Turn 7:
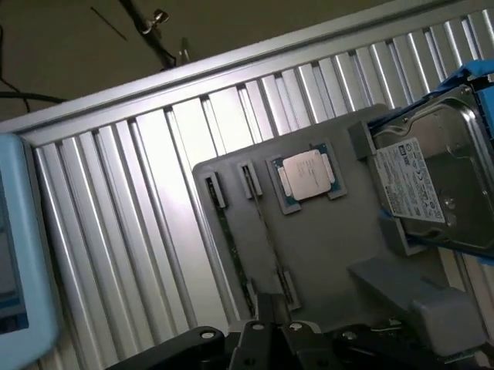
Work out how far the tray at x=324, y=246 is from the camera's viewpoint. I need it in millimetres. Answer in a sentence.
The depth at the tray at x=324, y=246 is 300 millimeters.
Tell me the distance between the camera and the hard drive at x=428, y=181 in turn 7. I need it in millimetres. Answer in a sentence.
The depth of the hard drive at x=428, y=181 in turn 7 is 207 millimeters.
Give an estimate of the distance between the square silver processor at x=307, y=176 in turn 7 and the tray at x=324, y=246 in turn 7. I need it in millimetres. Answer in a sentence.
The square silver processor at x=307, y=176 in turn 7 and the tray at x=324, y=246 in turn 7 are 73 millimeters apart.
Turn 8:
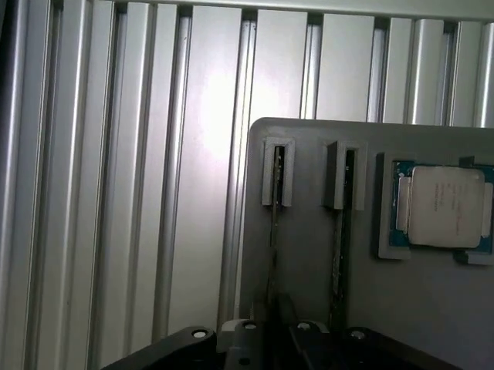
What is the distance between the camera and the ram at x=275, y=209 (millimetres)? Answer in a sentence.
The distance between the lens and the ram at x=275, y=209 is 157 millimeters.
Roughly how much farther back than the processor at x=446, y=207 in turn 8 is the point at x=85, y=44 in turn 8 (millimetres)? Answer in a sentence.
Depth-wise, the point at x=85, y=44 in turn 8 exceeds the processor at x=446, y=207 in turn 8 by 29 millimeters.
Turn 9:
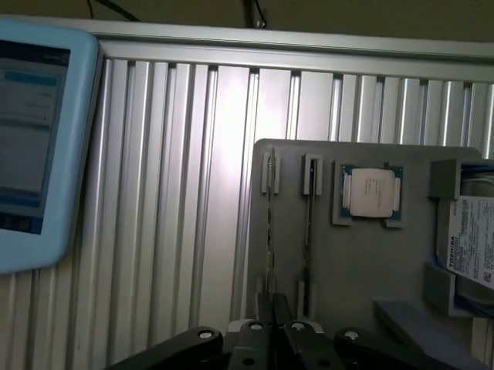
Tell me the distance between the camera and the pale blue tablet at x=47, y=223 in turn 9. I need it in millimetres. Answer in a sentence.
Looking through the camera, the pale blue tablet at x=47, y=223 in turn 9 is about 257 millimeters away.
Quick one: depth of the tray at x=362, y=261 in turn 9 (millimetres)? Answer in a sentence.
The tray at x=362, y=261 in turn 9 has a depth from the camera of 278 millimeters.
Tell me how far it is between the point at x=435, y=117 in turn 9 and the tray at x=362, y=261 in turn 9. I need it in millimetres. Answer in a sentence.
From the point at x=435, y=117 in turn 9 to the tray at x=362, y=261 in turn 9 it is 152 millimeters.
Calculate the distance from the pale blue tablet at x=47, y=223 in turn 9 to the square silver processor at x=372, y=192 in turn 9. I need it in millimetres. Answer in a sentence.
Going straight from the pale blue tablet at x=47, y=223 in turn 9 to the square silver processor at x=372, y=192 in turn 9 covers 281 millimeters.
